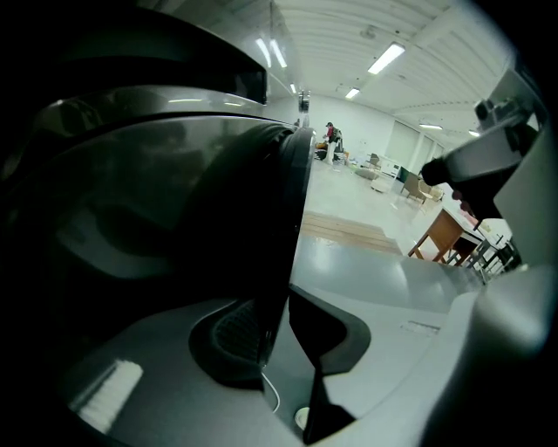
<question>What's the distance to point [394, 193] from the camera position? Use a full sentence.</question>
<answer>Point [394, 193] sits 287.3 centimetres from the camera.</answer>
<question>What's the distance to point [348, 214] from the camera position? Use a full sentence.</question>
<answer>Point [348, 214] sits 172.5 centimetres from the camera.</answer>
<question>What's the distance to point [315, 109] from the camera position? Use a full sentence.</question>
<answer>Point [315, 109] sits 388.2 centimetres from the camera.</answer>
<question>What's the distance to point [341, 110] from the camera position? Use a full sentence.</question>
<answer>Point [341, 110] sits 369.6 centimetres from the camera.</answer>
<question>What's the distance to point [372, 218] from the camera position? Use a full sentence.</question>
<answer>Point [372, 218] sits 170.7 centimetres from the camera.</answer>
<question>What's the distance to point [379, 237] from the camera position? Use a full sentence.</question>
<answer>Point [379, 237] sits 128.2 centimetres from the camera.</answer>
